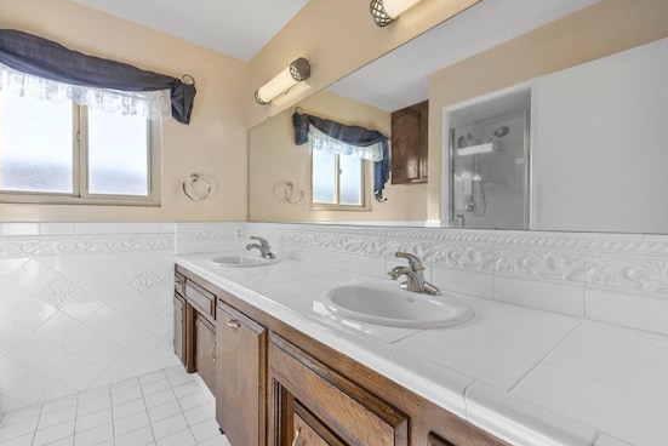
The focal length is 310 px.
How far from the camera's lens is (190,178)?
2251 mm

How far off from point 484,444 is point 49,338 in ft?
7.65

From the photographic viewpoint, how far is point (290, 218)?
204 cm

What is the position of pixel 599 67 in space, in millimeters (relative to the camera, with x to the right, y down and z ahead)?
(684, -402, 774)

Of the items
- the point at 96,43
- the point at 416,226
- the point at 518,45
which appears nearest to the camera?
the point at 518,45

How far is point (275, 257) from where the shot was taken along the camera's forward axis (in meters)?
1.93

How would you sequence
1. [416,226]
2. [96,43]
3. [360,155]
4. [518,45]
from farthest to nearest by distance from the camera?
1. [96,43]
2. [360,155]
3. [416,226]
4. [518,45]

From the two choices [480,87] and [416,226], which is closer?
[480,87]

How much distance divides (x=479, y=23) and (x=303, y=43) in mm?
1155

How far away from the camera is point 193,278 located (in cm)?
178

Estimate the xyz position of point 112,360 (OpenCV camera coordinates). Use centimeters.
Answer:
(-140, 87, 198)

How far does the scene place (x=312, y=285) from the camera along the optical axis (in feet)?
3.87

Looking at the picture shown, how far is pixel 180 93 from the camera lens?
213 centimetres

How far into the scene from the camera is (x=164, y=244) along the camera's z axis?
2.15 metres

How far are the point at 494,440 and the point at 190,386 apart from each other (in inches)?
80.4

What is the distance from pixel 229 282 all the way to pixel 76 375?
146cm

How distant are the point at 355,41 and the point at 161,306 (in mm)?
2048

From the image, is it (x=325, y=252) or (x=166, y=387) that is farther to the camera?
(x=166, y=387)

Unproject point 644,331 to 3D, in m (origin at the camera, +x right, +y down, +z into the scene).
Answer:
(0.70, 0.25, 0.69)

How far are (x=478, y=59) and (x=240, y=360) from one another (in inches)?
53.7

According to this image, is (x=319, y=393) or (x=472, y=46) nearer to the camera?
(x=319, y=393)

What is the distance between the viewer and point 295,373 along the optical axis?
849 millimetres

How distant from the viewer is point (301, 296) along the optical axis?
1.01 meters
